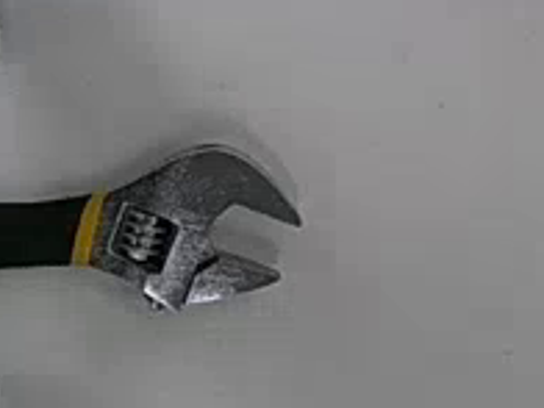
Quick one: depth of the wrench located at (x=29, y=231)?
A: 346 millimeters B: 43 millimeters C: 87 millimeters D: 173 millimeters
D

Find the distance between point (x=464, y=351) and the camera.
A: 397 millimeters B: 202 millimeters
B

How far does point (x=373, y=115) lie from the point of view of this shot?
A: 105 millimeters B: 33 millimeters C: 187 millimeters D: 59 millimeters
C

What depth would a depth sensor at the camera report for point (x=253, y=98)?
A: 115 millimeters B: 72 millimeters C: 183 millimeters
C

Say the depth of point (x=487, y=20).
A: 133 millimeters B: 186 millimeters
B

